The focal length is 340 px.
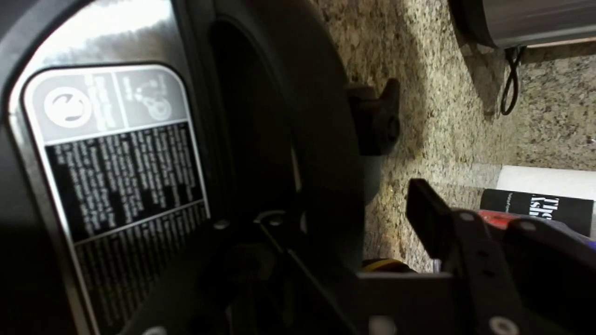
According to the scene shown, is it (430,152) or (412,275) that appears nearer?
(412,275)

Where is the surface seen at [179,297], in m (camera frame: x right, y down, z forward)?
(-0.031, 0.033, 0.086)

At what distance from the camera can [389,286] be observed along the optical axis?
9.3 cm

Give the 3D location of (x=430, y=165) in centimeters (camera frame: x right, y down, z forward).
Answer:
(16.7, -0.3, 43.9)

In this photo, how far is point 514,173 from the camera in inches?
28.19

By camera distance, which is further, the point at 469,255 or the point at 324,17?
the point at 324,17

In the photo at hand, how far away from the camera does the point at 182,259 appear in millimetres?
101

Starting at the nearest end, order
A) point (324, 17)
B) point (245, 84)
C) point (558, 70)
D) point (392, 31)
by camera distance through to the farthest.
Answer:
point (245, 84)
point (324, 17)
point (392, 31)
point (558, 70)

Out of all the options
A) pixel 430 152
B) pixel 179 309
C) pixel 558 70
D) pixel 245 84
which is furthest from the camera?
pixel 558 70

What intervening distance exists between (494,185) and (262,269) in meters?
0.74

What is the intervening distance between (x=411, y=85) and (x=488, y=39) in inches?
6.80

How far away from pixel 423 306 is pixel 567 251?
0.06 m

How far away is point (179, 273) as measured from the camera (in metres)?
0.10

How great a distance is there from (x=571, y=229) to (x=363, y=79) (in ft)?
1.63

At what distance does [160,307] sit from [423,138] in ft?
1.27

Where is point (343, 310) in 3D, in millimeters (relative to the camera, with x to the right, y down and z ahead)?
(9, 31, 74)

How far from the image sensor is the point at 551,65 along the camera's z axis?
77.8cm

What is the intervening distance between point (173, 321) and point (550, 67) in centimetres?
96.0

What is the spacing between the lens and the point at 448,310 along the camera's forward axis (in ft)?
0.28

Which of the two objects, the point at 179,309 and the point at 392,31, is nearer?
the point at 179,309

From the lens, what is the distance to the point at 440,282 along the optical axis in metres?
0.10

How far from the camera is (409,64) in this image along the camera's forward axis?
372 mm

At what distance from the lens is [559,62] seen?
2.520 ft
